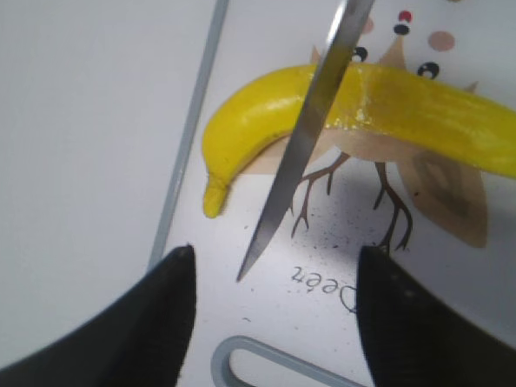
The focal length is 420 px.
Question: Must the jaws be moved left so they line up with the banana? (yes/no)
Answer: No.

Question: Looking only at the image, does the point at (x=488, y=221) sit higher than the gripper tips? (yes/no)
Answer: Yes.

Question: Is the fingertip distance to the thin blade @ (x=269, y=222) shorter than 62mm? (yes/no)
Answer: No.

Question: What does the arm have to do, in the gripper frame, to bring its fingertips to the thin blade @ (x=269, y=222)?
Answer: Move the gripper 2mm to the left, 46mm down and 121mm forward.

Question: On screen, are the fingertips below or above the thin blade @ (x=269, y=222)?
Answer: In the picture, the fingertips are below the thin blade @ (x=269, y=222).

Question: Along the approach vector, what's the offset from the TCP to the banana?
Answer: The banana: 101mm.

